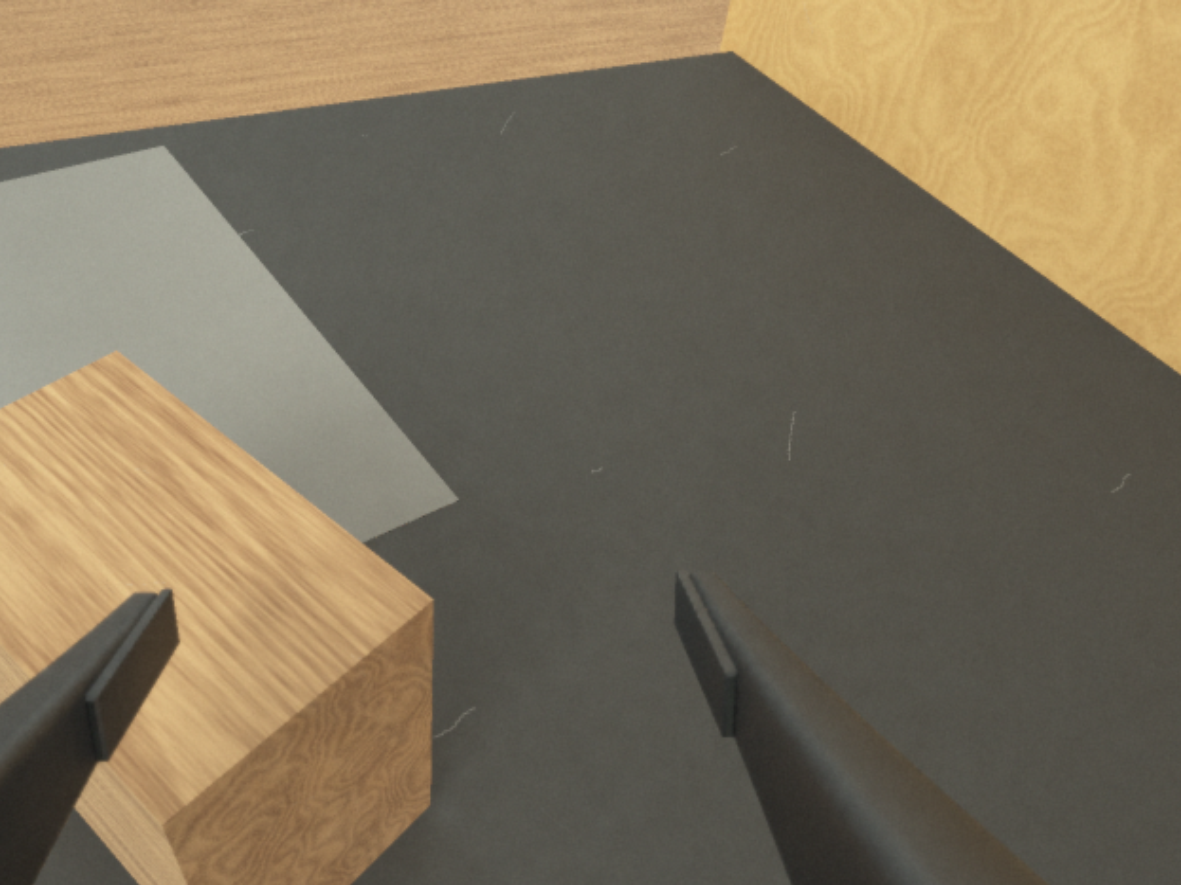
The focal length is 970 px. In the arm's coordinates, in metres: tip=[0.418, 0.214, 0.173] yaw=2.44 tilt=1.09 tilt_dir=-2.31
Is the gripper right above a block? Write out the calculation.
Block: pixel (262, 660)
Spot straight below the gripper: (425, 876)
Gap right in the picture ~ -0.028 m
Gap up in the picture ~ 0.004 m
Picture right, in the arm's axes = (cos(yaw), sin(yaw)) = (cos(2.44), sin(2.44)) = (-0.764, 0.645)
Picture up, in the arm's axes = (-sin(yaw), cos(yaw)) = (-0.645, -0.764)
Move = gap right * picture right + gap up * picture up = -0.028 * (-0.764, 0.645) + 0.004 * (-0.645, -0.764) = (0.019, -0.021) m
Goal = tip + move = (0.418, 0.214) + (0.019, -0.021) = (0.437, 0.193) m
Distance to move = sqrt(0.019**2 + (-0.021)**2) = 0.028 m
Lined up (within 0.02 m)? 0.028 >= 0.02, so no
